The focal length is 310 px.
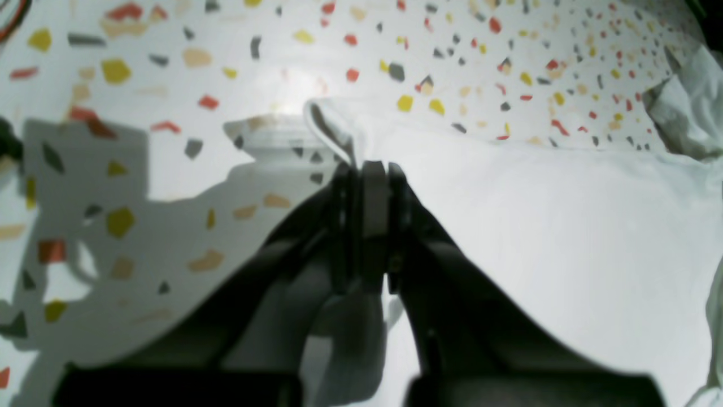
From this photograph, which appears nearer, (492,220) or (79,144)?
(79,144)

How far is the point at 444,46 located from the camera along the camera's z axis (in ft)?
0.725

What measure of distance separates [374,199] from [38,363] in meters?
0.138

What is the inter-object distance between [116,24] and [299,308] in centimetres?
16.7

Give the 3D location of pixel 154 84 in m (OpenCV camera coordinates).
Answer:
(-0.102, -0.059, 0.146)

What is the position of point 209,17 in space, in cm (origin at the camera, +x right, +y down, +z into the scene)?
(-8.4, -10.1, 16.2)

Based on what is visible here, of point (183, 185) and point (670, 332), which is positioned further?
point (670, 332)

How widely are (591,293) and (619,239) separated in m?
0.053

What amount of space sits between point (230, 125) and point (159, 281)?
79mm

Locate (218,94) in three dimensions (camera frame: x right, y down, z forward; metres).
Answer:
(-0.076, -0.057, 0.156)

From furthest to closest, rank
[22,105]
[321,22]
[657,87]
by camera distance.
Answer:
1. [657,87]
2. [321,22]
3. [22,105]

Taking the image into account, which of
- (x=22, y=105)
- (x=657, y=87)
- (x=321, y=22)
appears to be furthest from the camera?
(x=657, y=87)

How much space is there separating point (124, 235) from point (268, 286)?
0.105 meters

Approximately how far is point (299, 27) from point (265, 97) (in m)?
0.052

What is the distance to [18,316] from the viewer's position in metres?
0.111

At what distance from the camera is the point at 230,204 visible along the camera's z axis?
5.77 inches

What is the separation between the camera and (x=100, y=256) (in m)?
0.124

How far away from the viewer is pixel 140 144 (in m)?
0.138

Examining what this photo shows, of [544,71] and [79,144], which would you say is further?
[544,71]

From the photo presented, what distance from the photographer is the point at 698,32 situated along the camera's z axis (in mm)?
396

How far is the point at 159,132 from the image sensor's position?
14.2 cm

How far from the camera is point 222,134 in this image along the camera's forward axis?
15.2 cm

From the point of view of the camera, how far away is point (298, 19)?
18.2 cm
